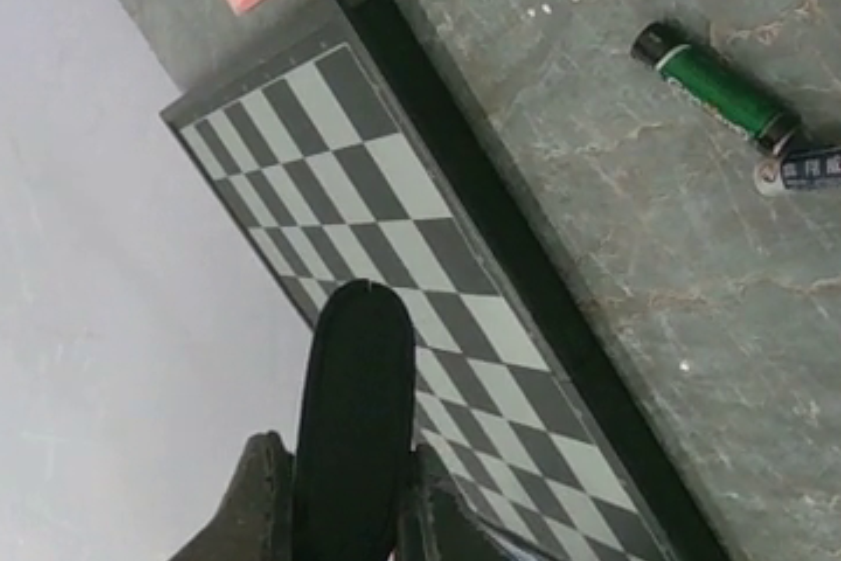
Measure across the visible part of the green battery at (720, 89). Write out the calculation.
Physical size ≈ 4.2 cm
Opposite edges: (643, 33), (790, 140)
Size in pixels = √((790 - 643)² + (140 - 33)²) = 182 px
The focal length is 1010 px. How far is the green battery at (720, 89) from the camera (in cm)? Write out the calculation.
Depth = focal length × physical size / size in pixels = 1010 × 4.2 / 182 = 23.3 cm
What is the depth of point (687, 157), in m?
0.267
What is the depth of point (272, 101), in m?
0.436
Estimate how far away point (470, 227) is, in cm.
35.0
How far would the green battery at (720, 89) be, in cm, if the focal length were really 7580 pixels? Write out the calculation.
Depth = focal length × physical size / size in pixels = 7580 × 4.2 / 182 = 174.9 cm
